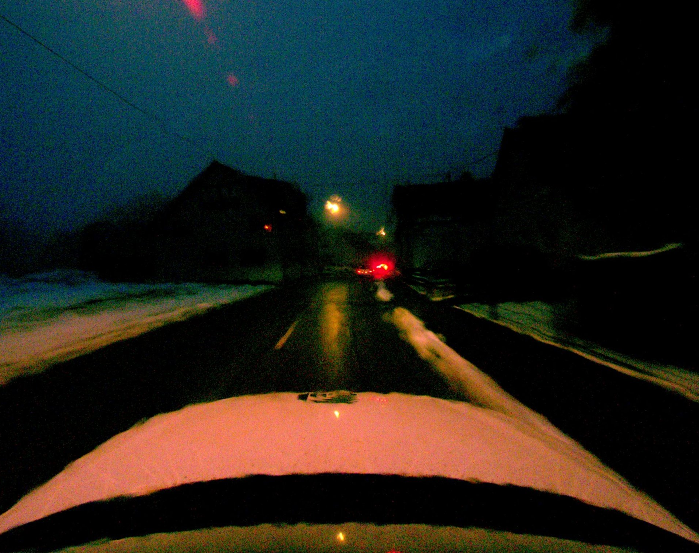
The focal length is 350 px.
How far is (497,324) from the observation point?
7794 mm

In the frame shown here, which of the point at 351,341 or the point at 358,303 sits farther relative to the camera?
the point at 358,303

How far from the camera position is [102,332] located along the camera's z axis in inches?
264

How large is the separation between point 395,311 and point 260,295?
871cm

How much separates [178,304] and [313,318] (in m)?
4.79

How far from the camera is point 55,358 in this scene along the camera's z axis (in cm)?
523

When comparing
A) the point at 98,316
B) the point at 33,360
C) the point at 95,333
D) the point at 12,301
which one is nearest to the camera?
the point at 33,360

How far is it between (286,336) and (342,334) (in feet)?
3.86

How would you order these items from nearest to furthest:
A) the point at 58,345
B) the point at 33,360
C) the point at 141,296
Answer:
the point at 33,360 < the point at 58,345 < the point at 141,296

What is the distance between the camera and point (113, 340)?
255 inches

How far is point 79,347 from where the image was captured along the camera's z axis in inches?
226

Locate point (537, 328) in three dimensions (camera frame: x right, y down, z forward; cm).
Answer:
(341, 92, 679)

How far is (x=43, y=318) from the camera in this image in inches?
274

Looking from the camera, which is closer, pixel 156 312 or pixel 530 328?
pixel 530 328

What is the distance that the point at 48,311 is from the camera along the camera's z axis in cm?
747

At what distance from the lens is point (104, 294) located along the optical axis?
10.4m

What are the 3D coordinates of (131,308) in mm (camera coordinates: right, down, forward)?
(-5887, 842, 9167)

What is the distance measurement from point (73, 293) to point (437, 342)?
445 inches

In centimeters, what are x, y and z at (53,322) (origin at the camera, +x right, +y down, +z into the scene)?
(-611, 94, 690)

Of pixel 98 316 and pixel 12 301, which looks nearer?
pixel 98 316

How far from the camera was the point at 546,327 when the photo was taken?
685 centimetres

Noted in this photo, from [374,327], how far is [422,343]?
6.12 feet

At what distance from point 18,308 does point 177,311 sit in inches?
138
